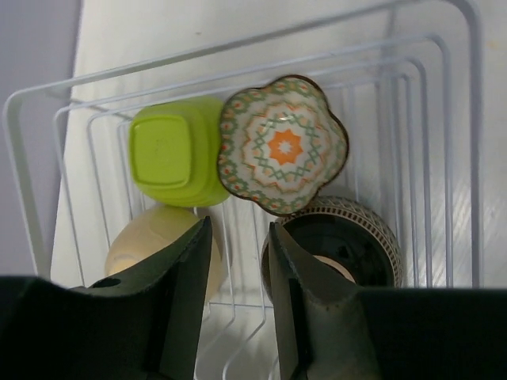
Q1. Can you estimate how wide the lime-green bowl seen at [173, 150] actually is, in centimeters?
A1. 8cm, roughly.

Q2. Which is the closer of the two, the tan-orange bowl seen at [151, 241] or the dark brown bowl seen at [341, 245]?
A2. The nearer one is the dark brown bowl.

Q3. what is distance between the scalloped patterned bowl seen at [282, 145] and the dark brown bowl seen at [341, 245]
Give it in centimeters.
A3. approx 8cm

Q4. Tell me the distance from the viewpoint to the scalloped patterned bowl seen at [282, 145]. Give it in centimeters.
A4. 22cm from the camera.

